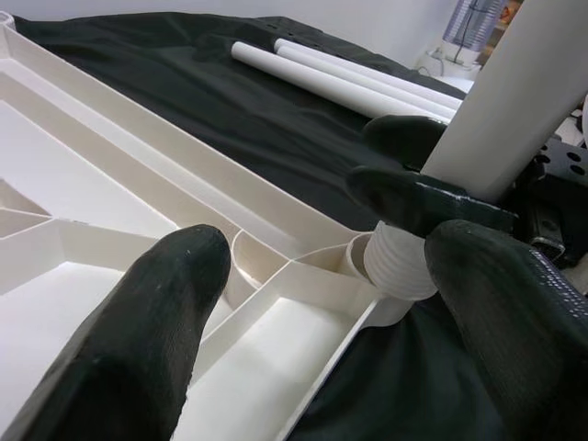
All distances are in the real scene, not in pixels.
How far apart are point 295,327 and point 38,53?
1.225 ft

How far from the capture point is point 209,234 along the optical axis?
9.2 cm

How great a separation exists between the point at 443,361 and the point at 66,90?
394mm

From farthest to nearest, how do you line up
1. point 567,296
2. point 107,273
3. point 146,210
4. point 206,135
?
point 206,135
point 146,210
point 107,273
point 567,296

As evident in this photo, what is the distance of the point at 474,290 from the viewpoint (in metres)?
0.08

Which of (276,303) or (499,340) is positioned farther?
(276,303)

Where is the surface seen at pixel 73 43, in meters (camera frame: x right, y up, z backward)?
(-0.273, 0.215, -0.454)

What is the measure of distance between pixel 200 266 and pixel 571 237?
0.14 meters

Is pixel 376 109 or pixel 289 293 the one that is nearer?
pixel 289 293

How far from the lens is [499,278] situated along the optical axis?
0.07 m

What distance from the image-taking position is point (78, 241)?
20.8cm

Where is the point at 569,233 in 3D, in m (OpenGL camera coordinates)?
(0.104, -0.005, -0.145)

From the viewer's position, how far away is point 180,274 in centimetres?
7.2

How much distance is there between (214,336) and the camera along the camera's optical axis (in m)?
0.18

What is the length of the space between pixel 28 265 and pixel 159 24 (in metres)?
0.51

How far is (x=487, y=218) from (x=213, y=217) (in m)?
0.16

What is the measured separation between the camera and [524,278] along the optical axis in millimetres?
66

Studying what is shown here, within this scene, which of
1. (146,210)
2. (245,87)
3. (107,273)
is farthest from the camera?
(245,87)

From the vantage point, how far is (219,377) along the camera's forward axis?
170 mm

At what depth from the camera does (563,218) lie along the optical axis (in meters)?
0.14

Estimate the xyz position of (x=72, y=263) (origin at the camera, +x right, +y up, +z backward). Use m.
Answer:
(-0.125, -0.024, -0.206)

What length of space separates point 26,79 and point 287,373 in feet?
1.22

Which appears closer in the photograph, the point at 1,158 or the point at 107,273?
the point at 107,273
